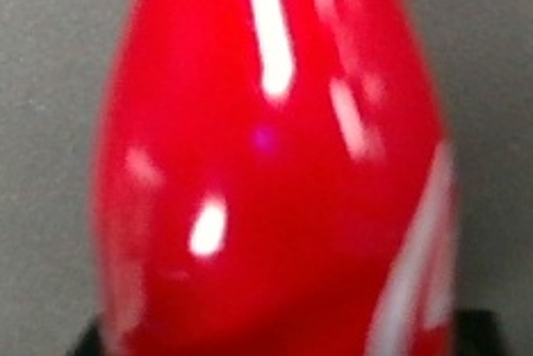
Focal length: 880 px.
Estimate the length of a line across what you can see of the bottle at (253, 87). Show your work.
Actual span ≈ 4.4 cm
Edges: (110, 87), (431, 87)
Span in pixels = 431 - 110 = 321 px
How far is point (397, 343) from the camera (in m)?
0.12
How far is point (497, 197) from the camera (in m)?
0.15
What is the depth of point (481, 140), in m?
0.15
